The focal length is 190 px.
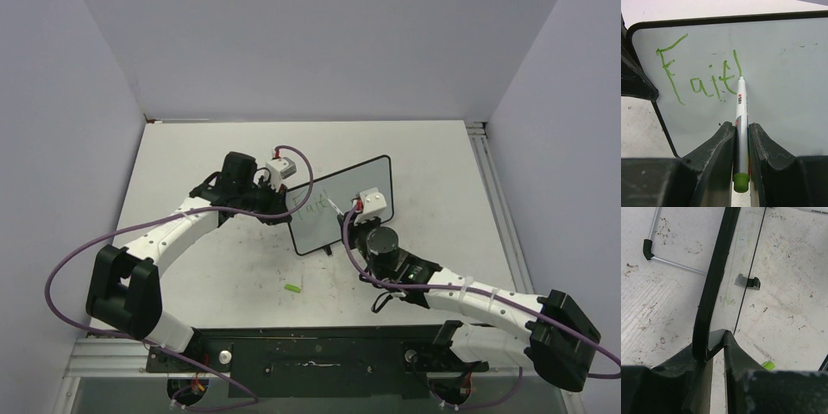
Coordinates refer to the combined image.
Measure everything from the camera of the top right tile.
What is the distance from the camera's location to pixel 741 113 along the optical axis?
162mm

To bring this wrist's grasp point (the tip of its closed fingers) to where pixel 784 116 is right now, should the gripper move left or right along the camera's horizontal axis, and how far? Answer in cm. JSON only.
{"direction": "right", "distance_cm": 6.3}

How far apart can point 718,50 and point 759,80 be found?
5.5 cm

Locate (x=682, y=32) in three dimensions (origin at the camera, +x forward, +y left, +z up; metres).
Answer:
(0.184, 0.039, 0.068)

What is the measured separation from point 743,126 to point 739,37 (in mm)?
90

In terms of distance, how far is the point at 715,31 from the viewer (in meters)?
0.18

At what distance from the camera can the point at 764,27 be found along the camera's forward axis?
0.564ft

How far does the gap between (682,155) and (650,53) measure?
6.49 inches

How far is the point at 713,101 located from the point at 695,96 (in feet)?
0.07

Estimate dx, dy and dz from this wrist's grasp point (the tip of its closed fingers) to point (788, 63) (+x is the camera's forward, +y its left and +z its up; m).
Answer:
(0.040, -0.054, 0.060)

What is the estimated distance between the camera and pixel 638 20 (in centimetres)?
54.8

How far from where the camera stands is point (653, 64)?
209mm

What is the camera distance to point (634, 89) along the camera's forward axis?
0.712 ft

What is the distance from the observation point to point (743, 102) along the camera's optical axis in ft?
0.58

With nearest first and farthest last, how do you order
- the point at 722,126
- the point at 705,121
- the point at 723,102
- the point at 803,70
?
the point at 722,126
the point at 803,70
the point at 723,102
the point at 705,121

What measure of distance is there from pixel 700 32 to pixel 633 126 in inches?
10.76

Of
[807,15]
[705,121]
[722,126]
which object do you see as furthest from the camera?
[705,121]

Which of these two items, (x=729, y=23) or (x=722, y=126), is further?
(x=729, y=23)

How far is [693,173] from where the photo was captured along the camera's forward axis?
0.133 ft

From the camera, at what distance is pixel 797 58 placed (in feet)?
0.61

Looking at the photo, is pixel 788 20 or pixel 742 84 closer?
pixel 788 20

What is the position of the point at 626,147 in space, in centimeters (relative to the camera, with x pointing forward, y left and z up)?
(35.9, 17.6, -8.0)

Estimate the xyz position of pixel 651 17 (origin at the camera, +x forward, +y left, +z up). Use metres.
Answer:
(0.547, 0.202, 0.242)

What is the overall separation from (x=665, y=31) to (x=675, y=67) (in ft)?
0.12

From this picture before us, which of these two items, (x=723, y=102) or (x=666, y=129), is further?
(x=666, y=129)

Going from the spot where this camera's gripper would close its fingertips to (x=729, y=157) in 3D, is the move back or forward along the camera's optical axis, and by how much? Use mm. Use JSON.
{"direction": "back", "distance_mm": 55}

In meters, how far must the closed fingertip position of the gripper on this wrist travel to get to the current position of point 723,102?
0.08
